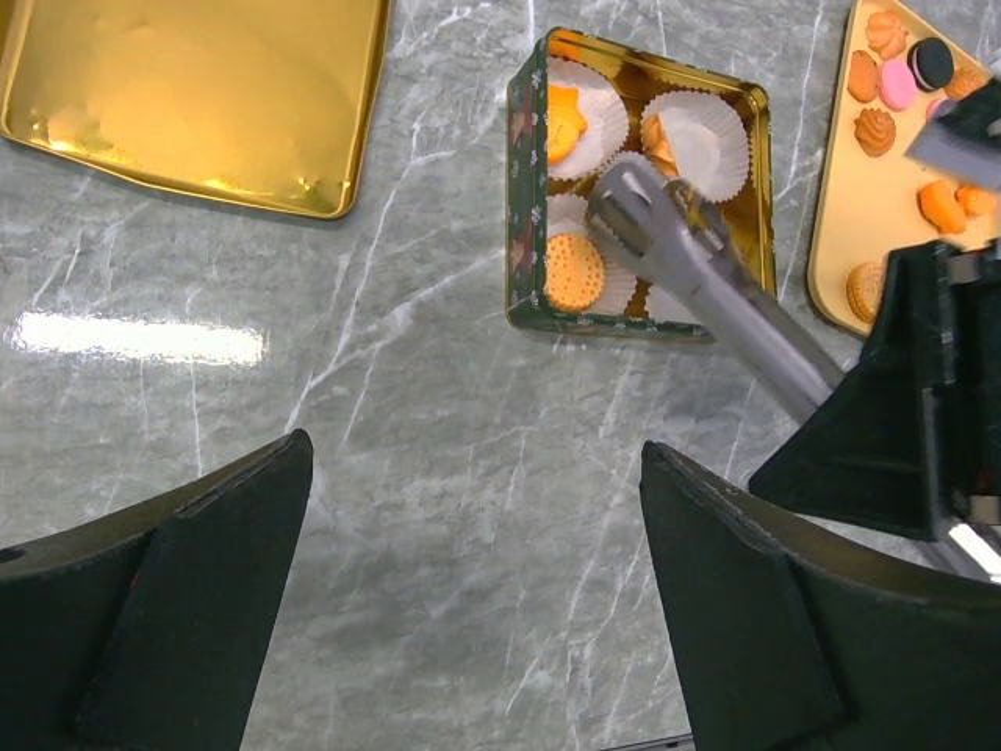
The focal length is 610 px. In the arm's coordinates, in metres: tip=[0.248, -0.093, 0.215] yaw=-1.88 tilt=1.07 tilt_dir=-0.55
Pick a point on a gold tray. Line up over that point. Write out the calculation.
Gold tray: at (235, 102)
Spot straight below the gripper: (340, 456)
Gap right in the picture ≈ -0.068 m
Gap up in the picture ≈ 0.189 m
Picture right, in the arm's axes = (cos(yaw), sin(yaw)) = (cos(-1.88), sin(-1.88)) = (-0.304, -0.953)
Picture up, in the arm's axes = (-sin(yaw), cos(yaw)) = (0.953, -0.304)
Move = gap right × picture right + gap up × picture up = -0.068 × (-0.304, -0.953) + 0.189 × (0.953, -0.304) = (0.201, 0.007) m
Goal = tip + move = (0.248, -0.093) + (0.201, 0.007) = (0.449, -0.086) m
Length of the move = √(0.201² + 0.007²) = 0.201 m
Already lined up (within 0.02 m)? 0.201 ≥ 0.02, so no
